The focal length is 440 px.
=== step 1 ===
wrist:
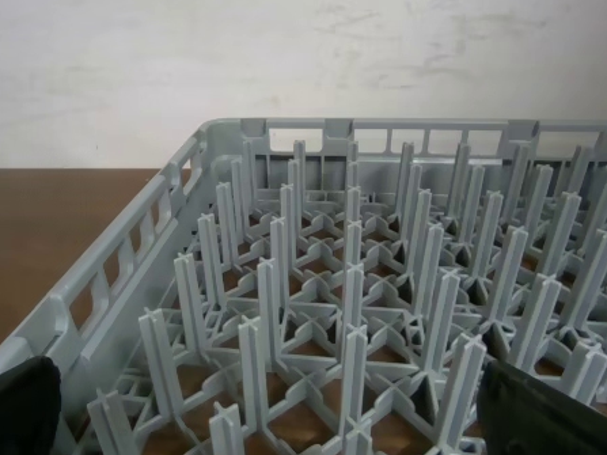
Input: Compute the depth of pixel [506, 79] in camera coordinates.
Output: Roughly 57.2 centimeters.
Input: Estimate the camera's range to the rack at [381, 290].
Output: It's 36.1 centimeters away.
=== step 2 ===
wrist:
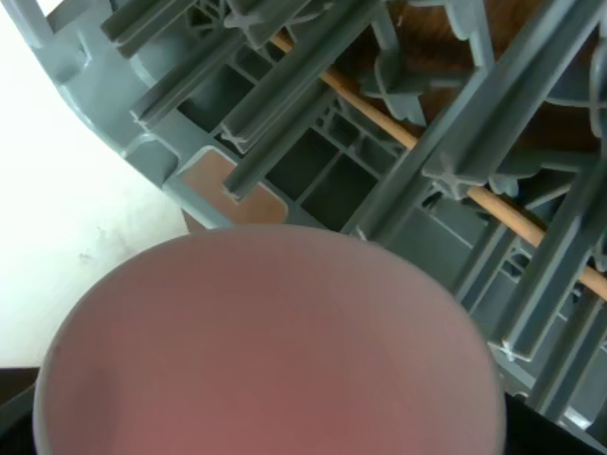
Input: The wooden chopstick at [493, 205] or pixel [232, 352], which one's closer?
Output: pixel [232, 352]
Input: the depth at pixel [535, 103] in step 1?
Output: Close to 58.7 centimeters.
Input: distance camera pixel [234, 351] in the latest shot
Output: 7.4 centimeters from the camera.
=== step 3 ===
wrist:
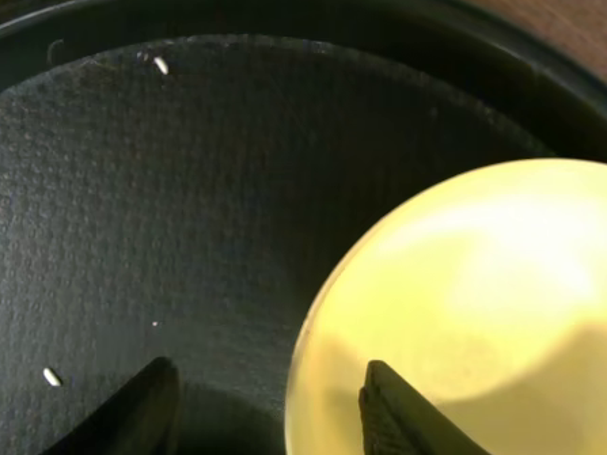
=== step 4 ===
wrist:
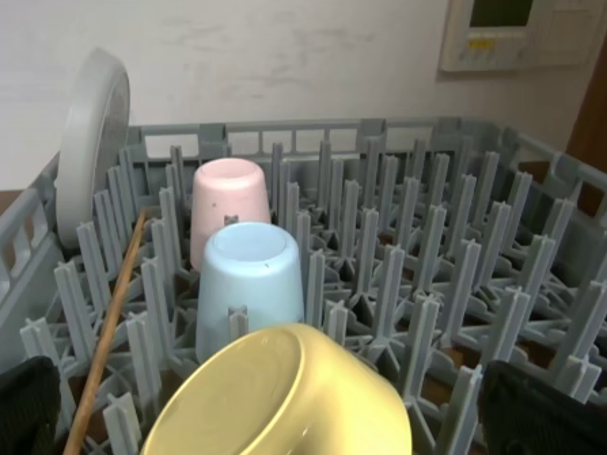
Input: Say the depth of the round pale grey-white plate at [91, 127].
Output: Approximately 32.6 centimeters.
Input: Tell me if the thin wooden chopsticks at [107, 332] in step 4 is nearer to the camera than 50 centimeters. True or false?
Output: true
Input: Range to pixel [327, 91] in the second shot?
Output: I'd estimate 20.9 centimeters.
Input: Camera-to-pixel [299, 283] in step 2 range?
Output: Looks like 8.1 centimeters.
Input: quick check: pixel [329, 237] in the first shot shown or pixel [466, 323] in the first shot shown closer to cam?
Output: Closer: pixel [466, 323] in the first shot shown
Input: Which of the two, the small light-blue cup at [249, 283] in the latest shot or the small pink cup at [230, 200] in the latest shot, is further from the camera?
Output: The small pink cup.
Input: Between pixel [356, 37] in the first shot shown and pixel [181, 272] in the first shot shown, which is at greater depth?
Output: Pixel [356, 37] in the first shot shown is deeper.
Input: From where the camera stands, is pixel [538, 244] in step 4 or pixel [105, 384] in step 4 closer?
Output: It's pixel [105, 384] in step 4.
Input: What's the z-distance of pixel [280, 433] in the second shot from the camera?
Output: 6.8 centimeters from the camera.
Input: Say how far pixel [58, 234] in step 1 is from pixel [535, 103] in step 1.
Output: Estimated: 60.9 centimeters.
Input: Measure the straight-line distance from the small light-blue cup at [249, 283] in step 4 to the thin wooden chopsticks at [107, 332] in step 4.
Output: I get 13.4 centimeters.
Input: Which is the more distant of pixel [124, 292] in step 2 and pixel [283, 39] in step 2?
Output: That would be pixel [283, 39] in step 2.
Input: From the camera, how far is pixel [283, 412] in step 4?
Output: It's roughly 15.9 centimeters from the lens.
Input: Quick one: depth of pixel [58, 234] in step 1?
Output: Its depth is about 47.6 centimeters.
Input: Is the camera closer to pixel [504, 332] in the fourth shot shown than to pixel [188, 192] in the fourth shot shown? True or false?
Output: true
